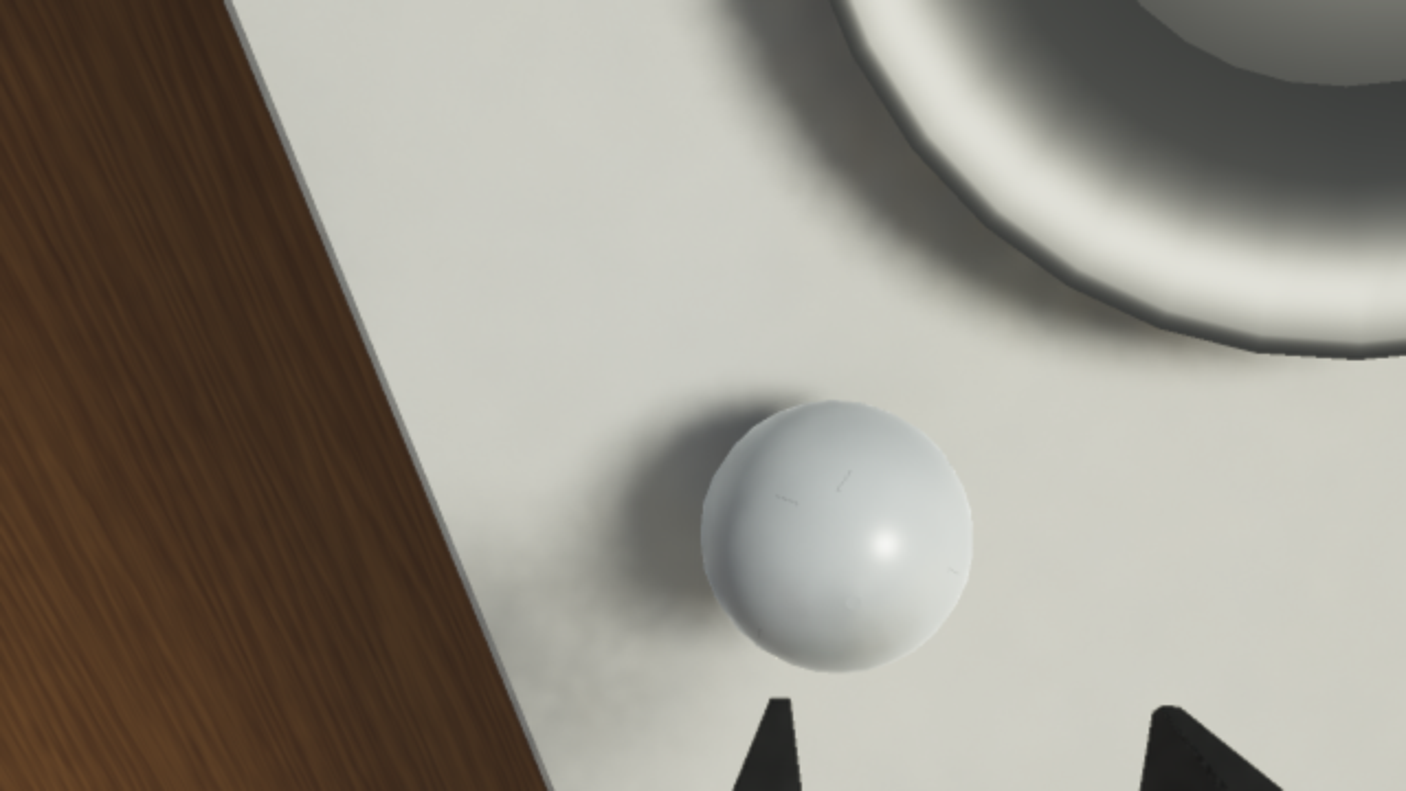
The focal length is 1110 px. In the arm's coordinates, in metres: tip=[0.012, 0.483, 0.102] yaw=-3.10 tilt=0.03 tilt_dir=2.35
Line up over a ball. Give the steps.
Ball: at (835, 537)
Going straight down, the gripper lands at: (906, 596)
Error right in the image ≈ -0.011 m
Error up in the image ≈ 0.009 m
Image right, in the arm's axes = (cos(yaw), sin(yaw)) = (cos(-3.10), sin(-3.10)) = (-0.999, -0.042)
Image up, in the arm's axes = (-sin(yaw), cos(yaw)) = (0.042, -0.999)
Move = error right × image right + error up × image up = -0.011 × (-0.999, -0.042) + 0.009 × (0.042, -0.999) = (0.011, -0.009) m
Goal = tip + move = (0.012, 0.483) + (0.011, -0.009) = (0.023, 0.474) m
Length of the move = √(0.011² + (-0.009)²) = 0.014 m
Lined up before the move (within 0.02 m)? 0.014 < 0.02, so yes
